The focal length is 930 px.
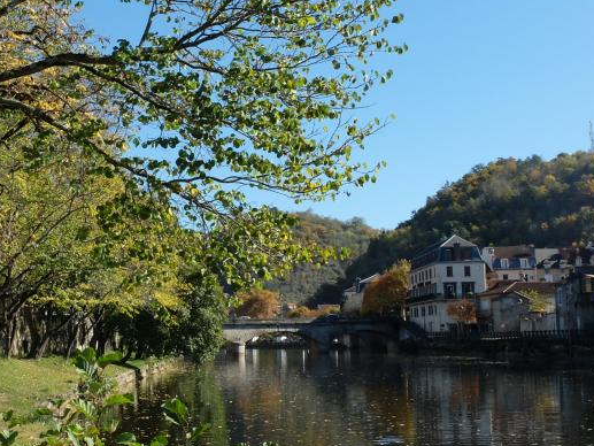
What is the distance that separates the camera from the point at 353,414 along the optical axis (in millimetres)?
31894

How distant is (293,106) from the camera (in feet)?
33.1

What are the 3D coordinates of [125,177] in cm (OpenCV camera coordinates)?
(-190, -50, 1026)

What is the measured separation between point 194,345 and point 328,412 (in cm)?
1980

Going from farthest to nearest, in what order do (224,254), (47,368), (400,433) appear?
(47,368)
(400,433)
(224,254)

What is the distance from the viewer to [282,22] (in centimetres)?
1012

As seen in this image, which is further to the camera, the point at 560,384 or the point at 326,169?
the point at 560,384

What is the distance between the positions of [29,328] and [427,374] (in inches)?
969

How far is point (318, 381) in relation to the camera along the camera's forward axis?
5417 cm

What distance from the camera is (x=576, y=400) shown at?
115 ft

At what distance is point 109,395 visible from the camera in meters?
5.83

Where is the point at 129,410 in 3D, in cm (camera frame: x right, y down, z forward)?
(-570, 637, 3118)

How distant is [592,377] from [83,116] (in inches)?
1585

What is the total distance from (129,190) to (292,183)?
5.94 ft

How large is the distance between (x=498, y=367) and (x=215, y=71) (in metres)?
55.9

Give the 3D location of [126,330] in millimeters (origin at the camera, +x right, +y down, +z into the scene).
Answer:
(-8992, 5673, 48622)

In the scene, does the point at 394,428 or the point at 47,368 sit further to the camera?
the point at 47,368

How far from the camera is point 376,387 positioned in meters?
46.0

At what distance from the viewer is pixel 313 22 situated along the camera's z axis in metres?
10.3

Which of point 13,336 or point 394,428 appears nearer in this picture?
point 394,428

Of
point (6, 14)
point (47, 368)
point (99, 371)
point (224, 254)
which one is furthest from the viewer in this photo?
point (47, 368)

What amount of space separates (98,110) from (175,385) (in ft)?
113

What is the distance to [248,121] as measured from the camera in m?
9.76
